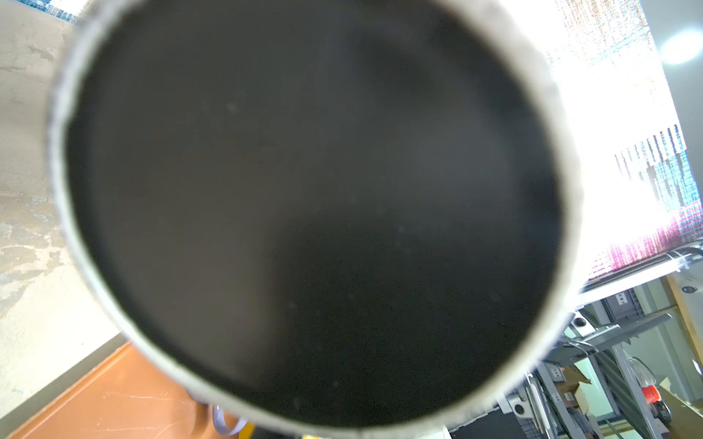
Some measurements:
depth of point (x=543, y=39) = 56.8 cm
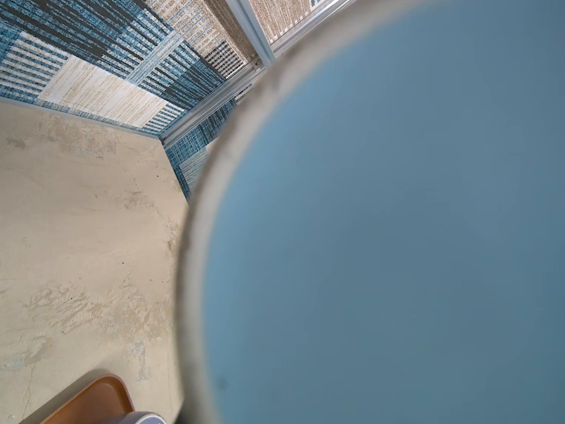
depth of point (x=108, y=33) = 36.6 cm
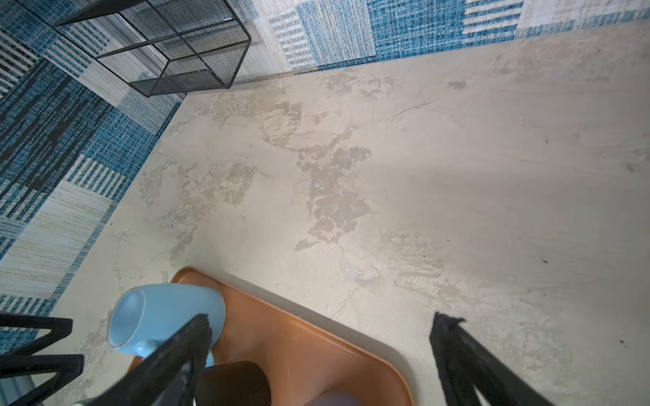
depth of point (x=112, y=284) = 46.3 cm
